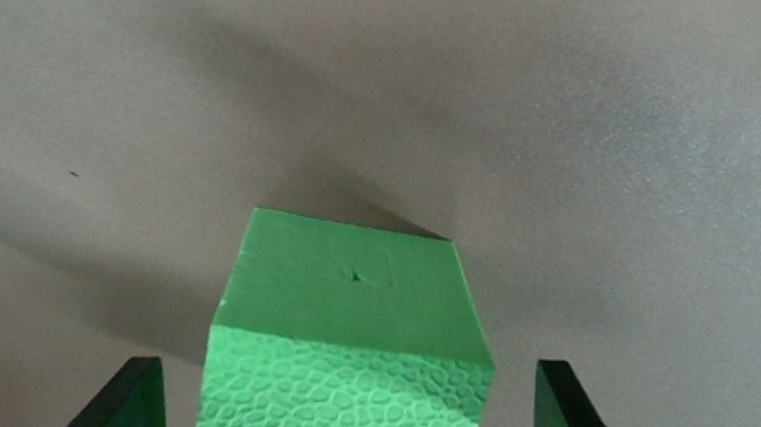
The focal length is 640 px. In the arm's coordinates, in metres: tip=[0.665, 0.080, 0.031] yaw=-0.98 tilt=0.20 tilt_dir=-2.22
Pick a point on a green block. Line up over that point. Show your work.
Green block: at (343, 396)
Where the gripper would land: (348, 397)
Error right in the picture ~ -0.001 m
Error up in the picture ~ 0.019 m
Picture right, in the arm's axes = (cos(yaw), sin(yaw)) = (cos(-0.98), sin(-0.98)) = (0.557, -0.830)
Picture up, in the arm's axes = (-sin(yaw), cos(yaw)) = (0.830, 0.557)
Move = error right * picture right + error up * picture up = -0.001 * (0.557, -0.830) + 0.019 * (0.830, 0.557) = (0.015, 0.011) m
New position = tip + move = (0.665, 0.080) + (0.015, 0.011) = (0.680, 0.091) m
Distance to move = sqrt(0.015**2 + 0.011**2) = 0.019 m
Lined up before the move (within 0.02 m)? 0.019 < 0.02, so yes
